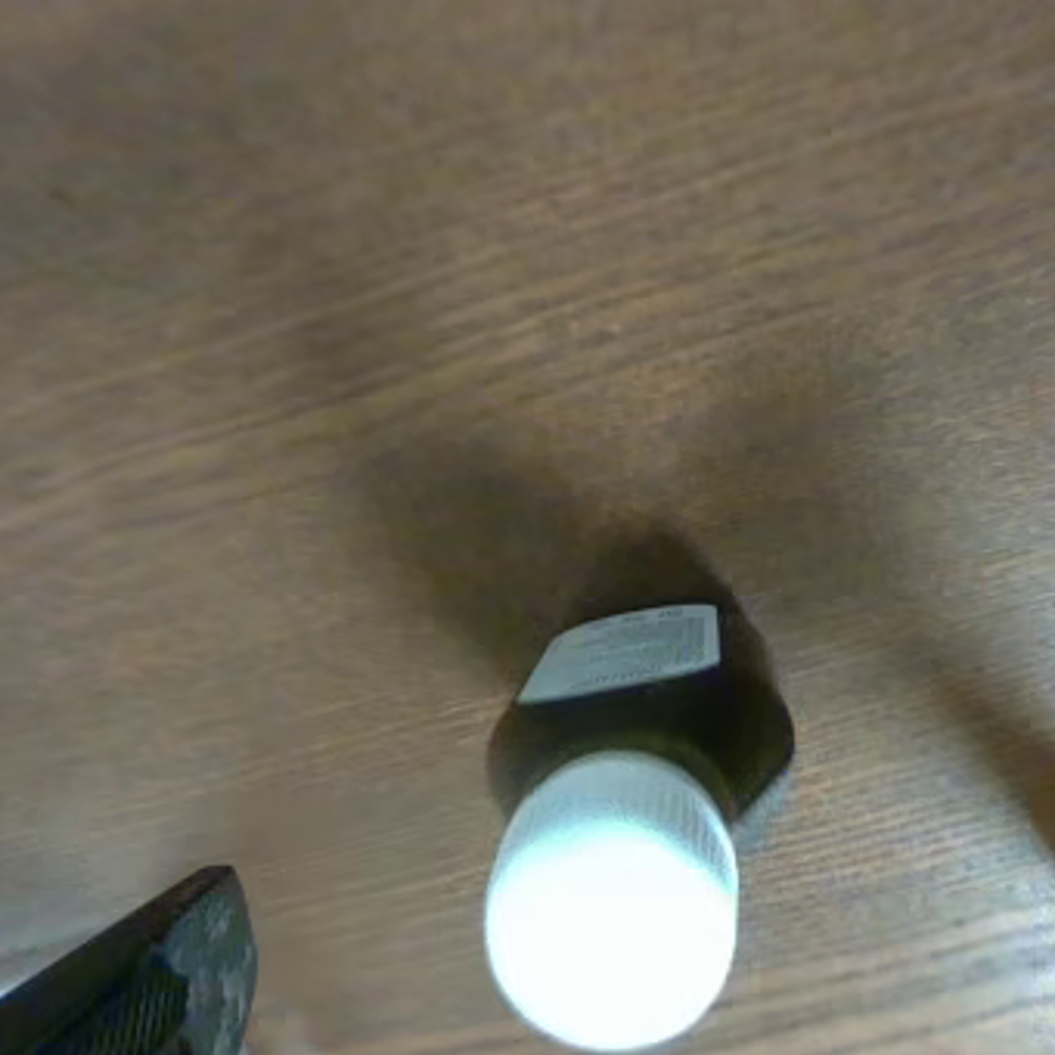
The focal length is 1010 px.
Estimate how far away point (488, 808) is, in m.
0.23
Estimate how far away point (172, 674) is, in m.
0.24
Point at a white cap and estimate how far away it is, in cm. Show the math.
Location: (615, 864)
Edge pixels: (611, 752), (611, 1050)
Size in the image = 1050 - 752 = 298 px
Physical size ~ 3.5 cm
Distance from the camera = focal length * physical size / size in the image = 1010 * 3.5 / 298 = 11.9 cm
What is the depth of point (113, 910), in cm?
24.7
